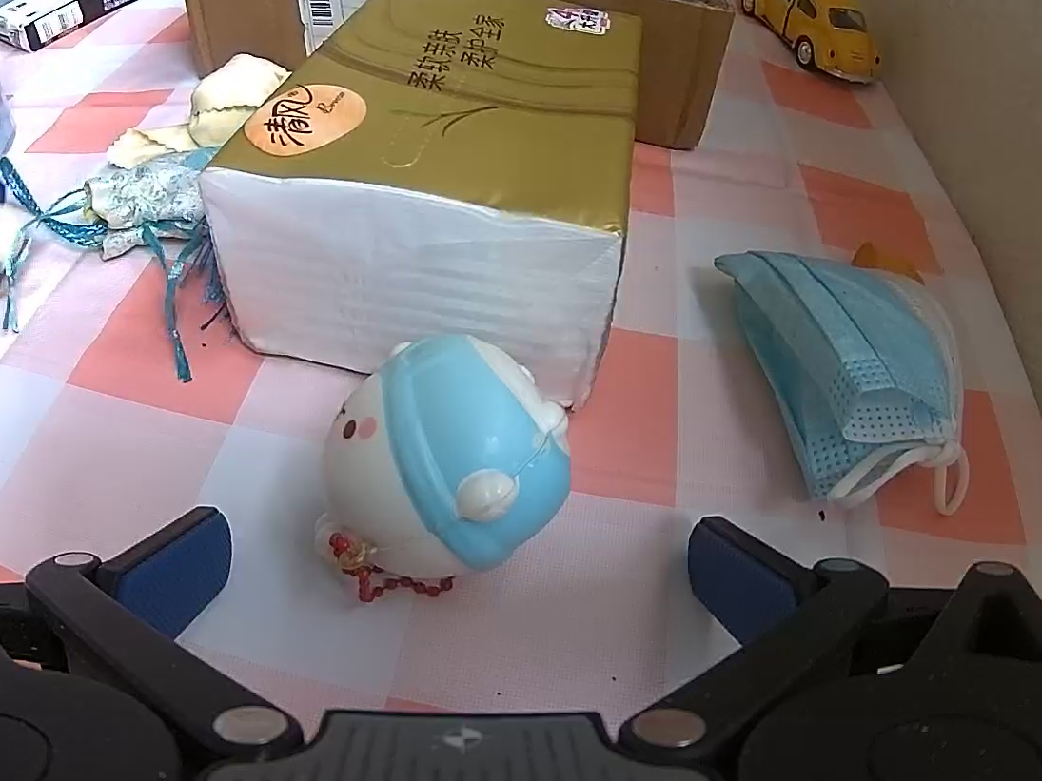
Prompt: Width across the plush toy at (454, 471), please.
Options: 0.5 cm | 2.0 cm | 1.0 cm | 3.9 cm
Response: 3.9 cm

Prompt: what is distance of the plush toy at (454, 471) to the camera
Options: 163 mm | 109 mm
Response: 109 mm

